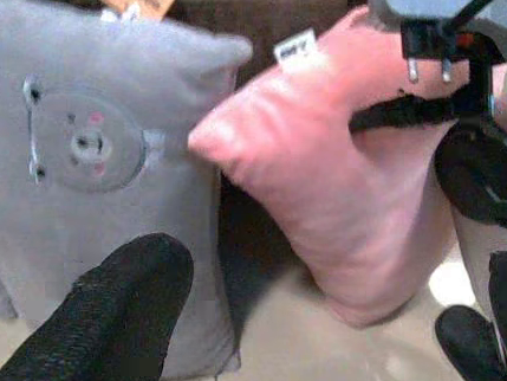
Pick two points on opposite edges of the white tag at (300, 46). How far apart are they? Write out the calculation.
Actual size ≈ 3.0 cm
Endpoints: (276, 58), (315, 40)
Apparent size = √((315 − 276)² + (58 − 40)²) = 43 px
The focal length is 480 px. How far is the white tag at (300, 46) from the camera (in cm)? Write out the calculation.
Distance from the camera = focal length × actual size / apparent size = 480 × 3.0 / 43 = 33.5 cm
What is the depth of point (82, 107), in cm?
31.7
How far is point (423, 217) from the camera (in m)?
0.450
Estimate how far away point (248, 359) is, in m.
0.659
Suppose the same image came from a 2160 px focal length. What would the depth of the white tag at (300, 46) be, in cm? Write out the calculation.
Distance from the camera = focal length × actual size / apparent size = 2160 × 3.0 / 43 = 150.7 cm
